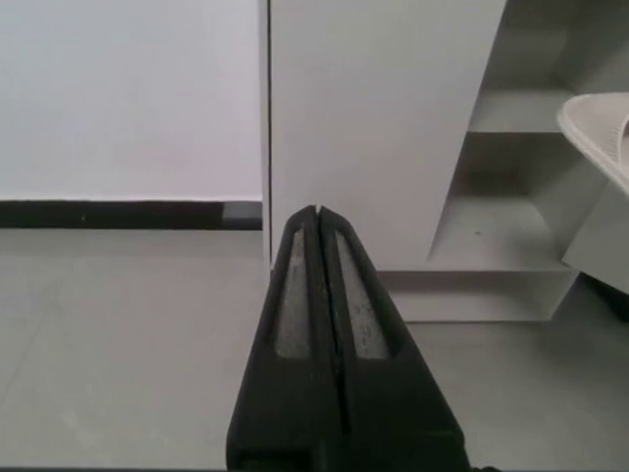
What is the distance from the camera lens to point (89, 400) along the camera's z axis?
0.526m

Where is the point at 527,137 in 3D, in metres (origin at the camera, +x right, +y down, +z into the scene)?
(0.320, -0.150, 0.698)

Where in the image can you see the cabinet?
[377,113]

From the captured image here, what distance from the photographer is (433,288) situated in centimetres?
67.0

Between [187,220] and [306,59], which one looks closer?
[306,59]

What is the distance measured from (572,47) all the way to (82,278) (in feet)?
2.504

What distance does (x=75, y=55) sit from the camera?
0.576 meters

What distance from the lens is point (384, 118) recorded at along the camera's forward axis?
440 mm

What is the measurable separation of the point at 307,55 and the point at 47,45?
1.327ft

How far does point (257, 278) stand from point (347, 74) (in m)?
0.373

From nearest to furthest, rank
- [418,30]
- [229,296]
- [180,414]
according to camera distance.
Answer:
[418,30] < [180,414] < [229,296]

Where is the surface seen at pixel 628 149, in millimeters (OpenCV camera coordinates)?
(213, -59, 318)

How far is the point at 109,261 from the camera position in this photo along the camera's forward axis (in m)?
0.688

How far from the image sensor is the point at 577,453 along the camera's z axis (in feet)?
1.796

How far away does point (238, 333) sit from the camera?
0.617m

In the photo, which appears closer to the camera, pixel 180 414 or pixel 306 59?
pixel 306 59

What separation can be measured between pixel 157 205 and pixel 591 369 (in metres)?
0.693

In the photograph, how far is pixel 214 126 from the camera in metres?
0.656
